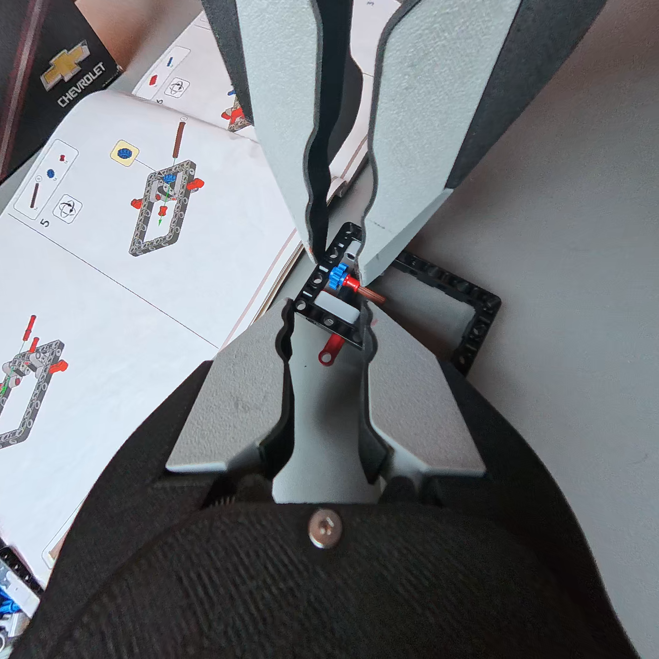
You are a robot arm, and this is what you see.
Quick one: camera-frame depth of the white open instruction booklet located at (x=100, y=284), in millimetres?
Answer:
~177 mm
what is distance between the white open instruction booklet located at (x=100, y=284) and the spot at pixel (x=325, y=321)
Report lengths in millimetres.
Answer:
~148 mm
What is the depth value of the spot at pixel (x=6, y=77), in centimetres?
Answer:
~18.7 cm
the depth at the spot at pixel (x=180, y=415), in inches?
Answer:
~2.9 in
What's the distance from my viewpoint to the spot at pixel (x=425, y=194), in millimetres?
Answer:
~88 mm
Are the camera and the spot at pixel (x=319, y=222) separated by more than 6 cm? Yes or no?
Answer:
Yes
